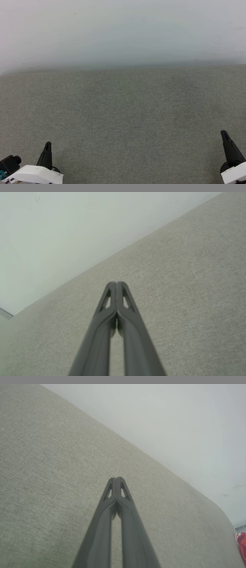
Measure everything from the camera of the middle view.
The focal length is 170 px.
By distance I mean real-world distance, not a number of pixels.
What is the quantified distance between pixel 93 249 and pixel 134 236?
0.173 m

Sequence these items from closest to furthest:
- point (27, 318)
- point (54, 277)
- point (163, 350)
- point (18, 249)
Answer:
point (163, 350)
point (27, 318)
point (18, 249)
point (54, 277)

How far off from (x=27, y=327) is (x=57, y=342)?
0.674 feet

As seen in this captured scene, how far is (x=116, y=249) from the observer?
660mm

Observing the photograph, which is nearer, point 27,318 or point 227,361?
point 227,361

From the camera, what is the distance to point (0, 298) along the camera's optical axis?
88.2 centimetres

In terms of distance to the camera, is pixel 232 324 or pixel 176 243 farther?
pixel 176 243

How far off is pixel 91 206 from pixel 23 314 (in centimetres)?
46.0

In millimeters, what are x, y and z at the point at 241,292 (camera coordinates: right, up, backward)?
(135, -9, -197)

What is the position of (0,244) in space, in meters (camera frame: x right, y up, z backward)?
(-0.515, 0.168, -0.667)

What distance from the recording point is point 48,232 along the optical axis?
62.7cm

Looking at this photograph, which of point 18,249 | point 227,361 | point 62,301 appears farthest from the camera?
point 18,249

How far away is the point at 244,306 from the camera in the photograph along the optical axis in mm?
186

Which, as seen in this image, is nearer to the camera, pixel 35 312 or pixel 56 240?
pixel 35 312

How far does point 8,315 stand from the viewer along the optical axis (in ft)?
3.129

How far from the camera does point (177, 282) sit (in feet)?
0.845

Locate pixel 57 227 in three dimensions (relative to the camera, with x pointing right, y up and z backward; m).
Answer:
(-0.248, 0.214, -0.614)

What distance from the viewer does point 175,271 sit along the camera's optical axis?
278 mm

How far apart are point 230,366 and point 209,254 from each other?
0.162 m

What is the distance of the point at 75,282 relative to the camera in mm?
505

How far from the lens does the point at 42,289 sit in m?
0.818

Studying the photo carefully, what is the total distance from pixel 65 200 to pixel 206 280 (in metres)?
0.526

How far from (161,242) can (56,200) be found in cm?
41.4
